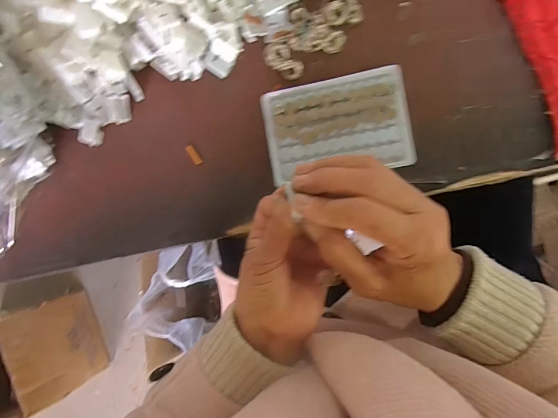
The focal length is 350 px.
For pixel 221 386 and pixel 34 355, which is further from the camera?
pixel 34 355

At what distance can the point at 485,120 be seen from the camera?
0.32m

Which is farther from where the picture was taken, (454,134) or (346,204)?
(454,134)

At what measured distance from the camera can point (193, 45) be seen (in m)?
0.34

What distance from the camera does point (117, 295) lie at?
1.20 metres

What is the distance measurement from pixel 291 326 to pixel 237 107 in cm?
22.5

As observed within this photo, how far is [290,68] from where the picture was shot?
1.121 feet

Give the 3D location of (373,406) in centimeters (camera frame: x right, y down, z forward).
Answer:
(5.2, 10.9, 19.4)

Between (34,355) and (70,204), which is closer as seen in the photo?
(70,204)

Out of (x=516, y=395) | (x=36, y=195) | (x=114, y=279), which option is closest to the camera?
(x=516, y=395)

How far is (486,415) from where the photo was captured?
0.632 feet

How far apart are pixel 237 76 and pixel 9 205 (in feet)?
0.91

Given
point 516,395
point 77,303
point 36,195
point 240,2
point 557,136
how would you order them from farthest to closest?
point 77,303
point 36,195
point 240,2
point 557,136
point 516,395

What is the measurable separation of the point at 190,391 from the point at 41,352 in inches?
35.95

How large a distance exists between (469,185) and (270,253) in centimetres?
20.2

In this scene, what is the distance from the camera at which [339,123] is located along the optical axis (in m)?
0.33

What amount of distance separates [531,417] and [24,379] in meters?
1.11

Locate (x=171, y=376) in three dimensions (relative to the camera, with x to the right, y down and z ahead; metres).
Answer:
(-0.095, 0.148, 0.309)

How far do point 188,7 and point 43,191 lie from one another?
0.25 meters

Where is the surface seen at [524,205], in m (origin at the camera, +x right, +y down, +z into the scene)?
(0.309, -0.005, 0.442)

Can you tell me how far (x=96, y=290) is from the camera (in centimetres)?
119.7

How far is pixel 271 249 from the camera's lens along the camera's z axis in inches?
9.82

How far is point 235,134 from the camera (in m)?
0.36
